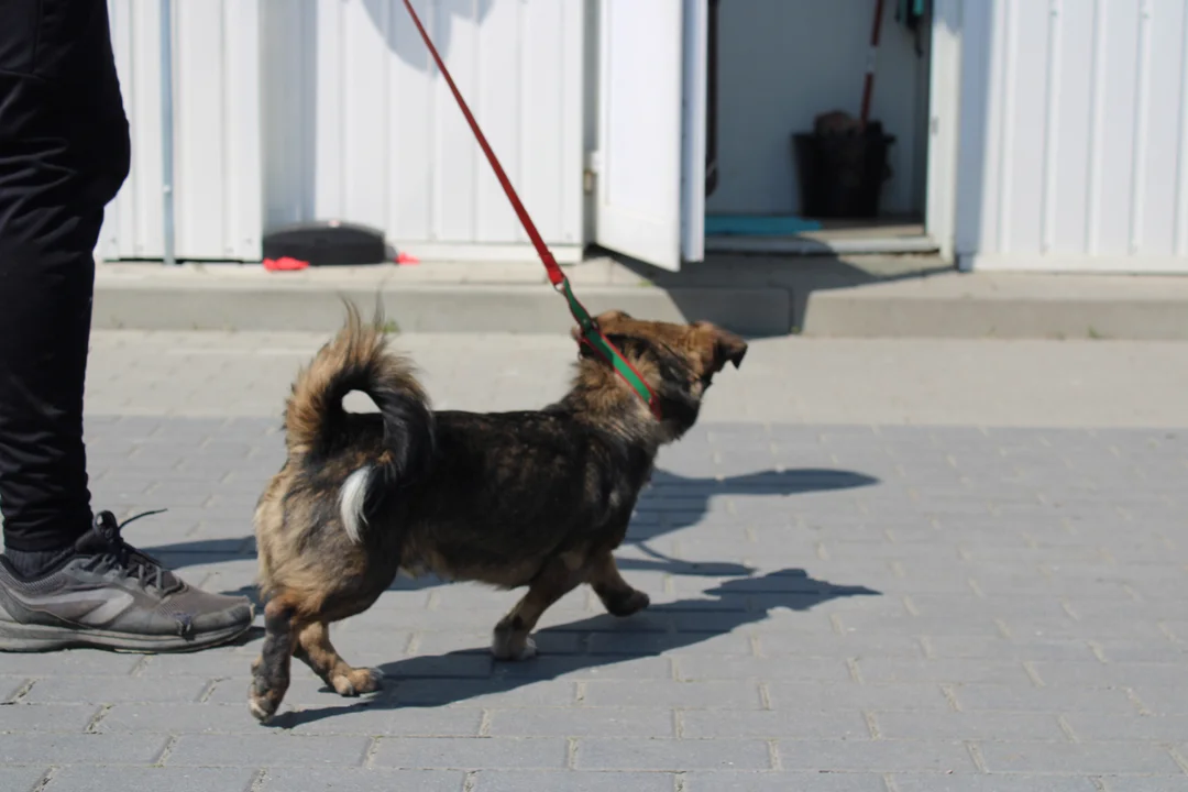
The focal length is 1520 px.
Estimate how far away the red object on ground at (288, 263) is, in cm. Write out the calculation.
Opposite edges: (262, 264), (308, 263)
Actual size: about 28.4 cm
Apparent size = sqrt((308 - 262)^2 + (264 - 263)^2) = 46 px
Distance from the camera = focal length * actual size / apparent size = 1520 * 28.4 / 46 = 938.4 cm
